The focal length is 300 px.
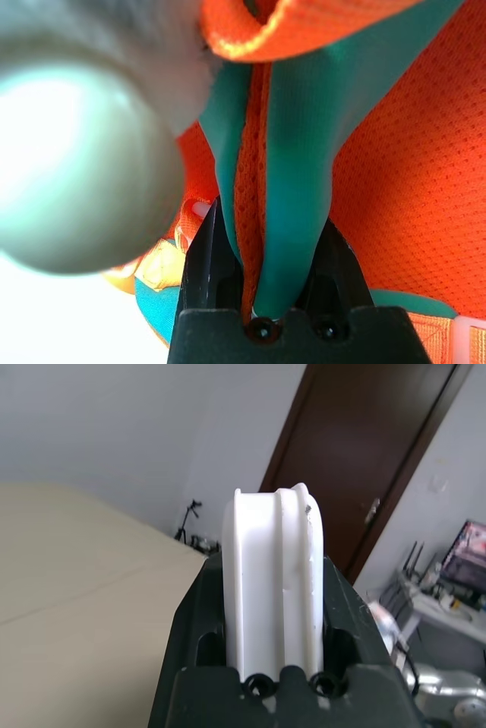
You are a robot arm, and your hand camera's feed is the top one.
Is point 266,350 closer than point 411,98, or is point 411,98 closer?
point 266,350

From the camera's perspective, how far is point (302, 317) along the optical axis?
0.062m

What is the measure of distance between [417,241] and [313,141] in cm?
8.0

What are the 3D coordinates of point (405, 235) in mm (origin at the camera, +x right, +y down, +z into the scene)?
(64, 21, 115)

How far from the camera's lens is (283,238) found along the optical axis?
74 millimetres

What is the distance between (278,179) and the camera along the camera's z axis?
0.067 m

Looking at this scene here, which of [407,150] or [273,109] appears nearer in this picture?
[273,109]

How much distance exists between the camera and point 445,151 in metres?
0.099

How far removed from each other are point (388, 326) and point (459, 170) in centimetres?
6.6

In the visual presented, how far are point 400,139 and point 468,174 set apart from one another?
0.079 feet

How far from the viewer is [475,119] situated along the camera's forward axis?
92 millimetres

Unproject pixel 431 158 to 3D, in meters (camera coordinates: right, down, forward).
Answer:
(0.066, -0.008, 0.101)

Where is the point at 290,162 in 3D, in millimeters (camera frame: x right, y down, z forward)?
(11, -4, 65)

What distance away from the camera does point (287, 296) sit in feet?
0.272

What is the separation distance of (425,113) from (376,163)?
2.3 centimetres

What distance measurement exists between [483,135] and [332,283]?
0.225 ft

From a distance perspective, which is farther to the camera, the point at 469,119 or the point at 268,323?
the point at 469,119

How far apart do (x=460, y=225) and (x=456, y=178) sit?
1.8 cm

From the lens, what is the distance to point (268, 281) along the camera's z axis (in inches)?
3.21

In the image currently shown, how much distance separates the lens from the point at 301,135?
62mm

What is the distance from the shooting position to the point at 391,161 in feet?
0.350
